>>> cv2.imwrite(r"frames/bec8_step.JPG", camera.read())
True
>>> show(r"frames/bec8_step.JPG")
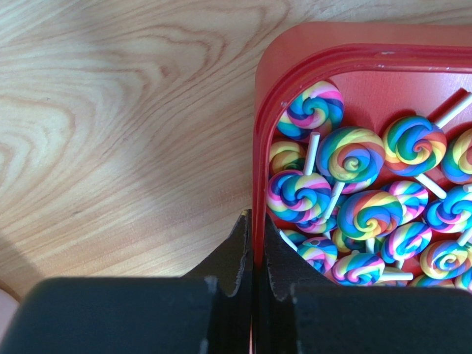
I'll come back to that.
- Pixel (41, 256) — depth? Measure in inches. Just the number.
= 6.7
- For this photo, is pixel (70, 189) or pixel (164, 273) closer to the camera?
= pixel (70, 189)
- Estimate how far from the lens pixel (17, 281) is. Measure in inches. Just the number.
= 6.9
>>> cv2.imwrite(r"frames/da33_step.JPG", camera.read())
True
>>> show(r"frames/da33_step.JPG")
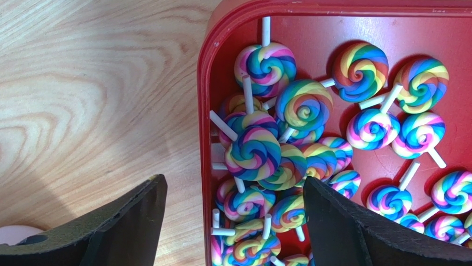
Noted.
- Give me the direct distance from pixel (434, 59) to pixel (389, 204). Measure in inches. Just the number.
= 3.3
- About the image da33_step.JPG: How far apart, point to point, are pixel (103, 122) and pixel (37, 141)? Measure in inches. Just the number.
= 1.5
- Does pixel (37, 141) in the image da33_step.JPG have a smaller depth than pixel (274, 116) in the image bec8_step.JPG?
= Nope
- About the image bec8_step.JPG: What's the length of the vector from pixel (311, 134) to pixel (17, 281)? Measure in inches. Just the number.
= 6.7
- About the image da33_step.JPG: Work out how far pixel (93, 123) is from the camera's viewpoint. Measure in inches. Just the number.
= 6.1
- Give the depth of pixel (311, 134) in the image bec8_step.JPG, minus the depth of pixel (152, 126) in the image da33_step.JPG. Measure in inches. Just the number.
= -1.2
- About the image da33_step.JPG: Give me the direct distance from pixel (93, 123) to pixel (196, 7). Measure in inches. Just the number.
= 3.0
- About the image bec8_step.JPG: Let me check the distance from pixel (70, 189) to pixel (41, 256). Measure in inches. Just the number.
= 1.8
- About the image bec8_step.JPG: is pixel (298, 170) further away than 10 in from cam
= Nope
